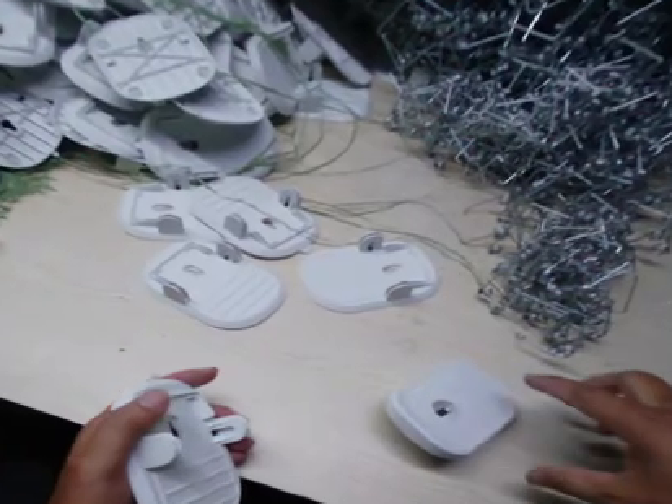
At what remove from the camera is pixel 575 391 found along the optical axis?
312mm

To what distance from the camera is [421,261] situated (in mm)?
497

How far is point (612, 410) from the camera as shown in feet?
0.93

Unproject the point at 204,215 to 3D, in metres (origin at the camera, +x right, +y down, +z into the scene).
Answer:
(-0.122, -0.042, 0.494)

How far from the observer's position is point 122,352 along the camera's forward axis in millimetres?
388

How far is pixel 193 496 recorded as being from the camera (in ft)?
0.83

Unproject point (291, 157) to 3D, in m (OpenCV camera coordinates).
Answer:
(-0.048, -0.122, 0.577)

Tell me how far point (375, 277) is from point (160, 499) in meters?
0.30

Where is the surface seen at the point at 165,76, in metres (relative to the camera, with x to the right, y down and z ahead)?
(-0.143, -0.185, 0.480)

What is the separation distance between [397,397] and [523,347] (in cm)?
15.9

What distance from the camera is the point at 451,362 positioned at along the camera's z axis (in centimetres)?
41.9

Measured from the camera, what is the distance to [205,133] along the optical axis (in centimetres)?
52.1

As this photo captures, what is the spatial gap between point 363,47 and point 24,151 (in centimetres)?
43.2

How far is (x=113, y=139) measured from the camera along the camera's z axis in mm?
503

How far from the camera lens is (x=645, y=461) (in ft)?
0.84

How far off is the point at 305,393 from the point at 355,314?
4.16 inches
